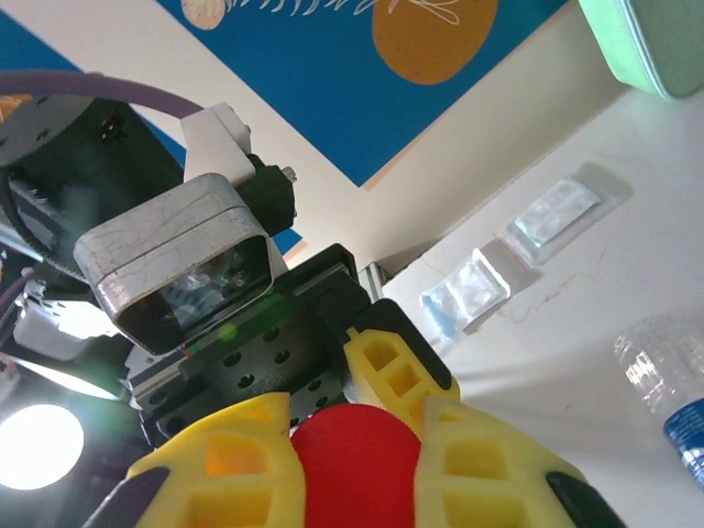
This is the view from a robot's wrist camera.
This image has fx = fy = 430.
Which one is closer up, pixel column 109, row 443 or pixel column 270, row 488?
Answer:
Pixel column 270, row 488.
Compute the depth of pixel column 473, row 204 in camera coordinates. Report lengths in centimeters.
Answer:
Around 70.6 cm.
What's the depth of pixel column 436, row 176 in this frame? Report lengths in centimeters.
Answer:
Around 66.4 cm.
